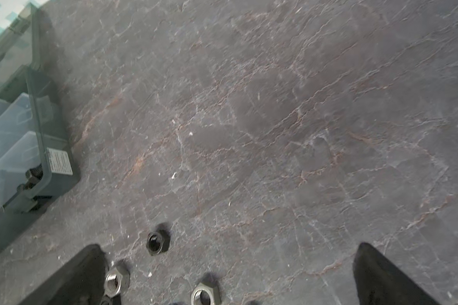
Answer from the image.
Which way should I jog the tool to line it up with the white barcode sticker near (58,157), left or right? Format: JSON -> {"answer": "left"}
If I want the fingers aimed exactly at the silver nut near (205,295), how do I shift them without going forward? Report lengths in m. Format: JSON Count right and down as positive. -> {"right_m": -0.019, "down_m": 0.158}
Along the gripper's forward direction, how far do the fingertips have left to the silver nut near (205,295)? Report lengths in m. Format: JSON -> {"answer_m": 0.081}
